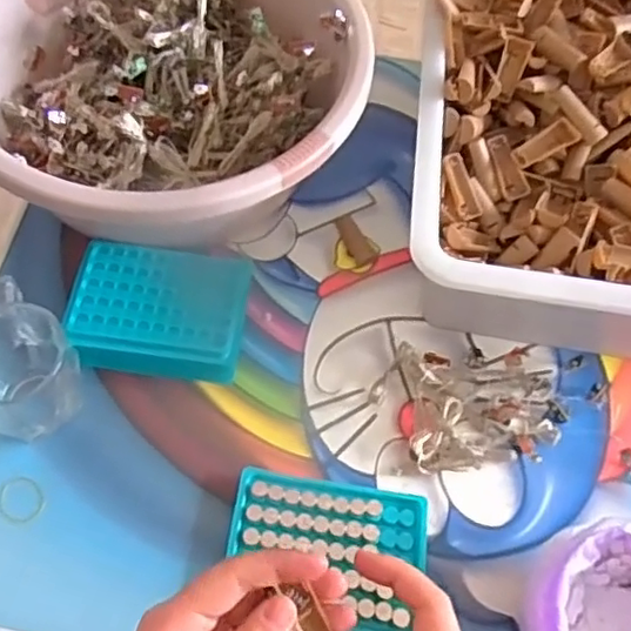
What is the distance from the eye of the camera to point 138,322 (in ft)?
1.690

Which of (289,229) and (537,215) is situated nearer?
(537,215)

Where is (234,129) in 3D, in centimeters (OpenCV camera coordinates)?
(-6.7, -15.3, 57.0)

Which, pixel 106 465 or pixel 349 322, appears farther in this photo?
pixel 349 322

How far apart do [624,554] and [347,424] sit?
0.199 m

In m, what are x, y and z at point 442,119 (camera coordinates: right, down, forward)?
(0.095, -0.148, 0.527)

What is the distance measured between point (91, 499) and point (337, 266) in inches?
10.68

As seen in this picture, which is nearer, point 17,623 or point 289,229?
point 17,623

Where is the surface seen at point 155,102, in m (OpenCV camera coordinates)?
(-0.138, -0.183, 0.590)

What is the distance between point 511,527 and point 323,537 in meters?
0.138

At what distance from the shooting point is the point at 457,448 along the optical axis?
0.520 metres

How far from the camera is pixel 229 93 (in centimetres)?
57.8

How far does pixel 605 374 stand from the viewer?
57.7cm

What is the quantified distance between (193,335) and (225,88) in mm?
215

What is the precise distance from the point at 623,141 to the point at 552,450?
0.242 metres

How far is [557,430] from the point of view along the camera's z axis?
541mm

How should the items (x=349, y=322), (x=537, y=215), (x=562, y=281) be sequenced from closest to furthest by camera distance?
(x=562, y=281)
(x=537, y=215)
(x=349, y=322)

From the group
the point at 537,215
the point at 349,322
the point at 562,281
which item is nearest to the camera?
the point at 562,281

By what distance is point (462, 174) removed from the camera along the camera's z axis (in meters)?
0.531

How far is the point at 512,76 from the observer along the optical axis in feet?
1.827

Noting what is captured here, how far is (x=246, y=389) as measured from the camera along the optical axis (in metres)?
0.536

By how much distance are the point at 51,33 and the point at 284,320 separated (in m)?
0.347

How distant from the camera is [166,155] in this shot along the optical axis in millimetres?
533
